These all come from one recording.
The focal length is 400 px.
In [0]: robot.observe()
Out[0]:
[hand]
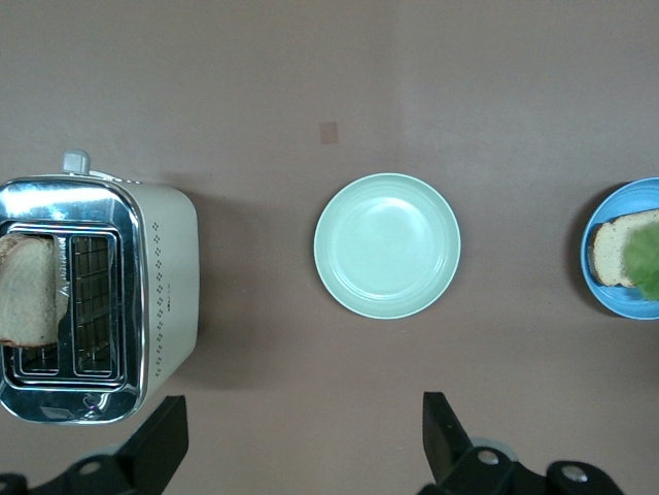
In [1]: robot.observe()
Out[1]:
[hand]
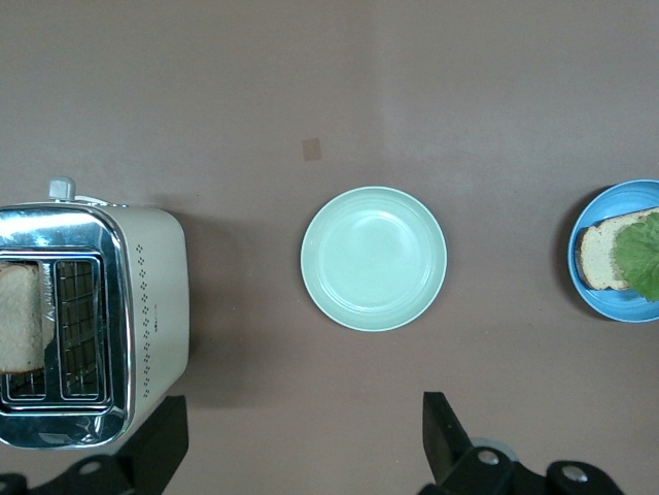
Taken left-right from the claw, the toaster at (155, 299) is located 19 cm to the left.
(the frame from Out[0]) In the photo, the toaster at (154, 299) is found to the left of the gripper.
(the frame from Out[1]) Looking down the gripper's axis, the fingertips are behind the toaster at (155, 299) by 28 cm.
